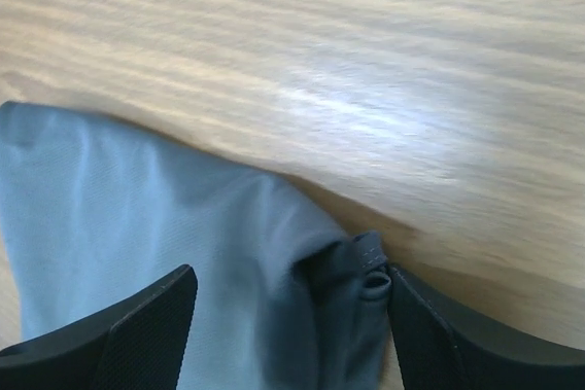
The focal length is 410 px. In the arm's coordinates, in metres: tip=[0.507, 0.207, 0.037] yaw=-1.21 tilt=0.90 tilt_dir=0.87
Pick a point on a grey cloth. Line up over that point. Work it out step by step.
Grey cloth: at (108, 205)
Spot straight below the gripper: (288, 273)
Error right in the image ≈ -0.113 m
Error up in the image ≈ 0.021 m
Image right, in the arm's axes = (cos(yaw), sin(yaw)) = (cos(-1.21), sin(-1.21)) = (0.353, -0.936)
Image up, in the arm's axes = (-sin(yaw), cos(yaw)) = (0.936, 0.353)
Move = error right · image right + error up · image up = -0.113 · (0.353, -0.936) + 0.021 · (0.936, 0.353) = (-0.020, 0.113) m
Target = tip + move = (0.507, 0.207) + (-0.020, 0.113) = (0.487, 0.320) m
Distance to move = √((-0.020)² + 0.113²) = 0.115 m
Lined up before the move (within 0.02 m)? 0.115 ≥ 0.02, so no
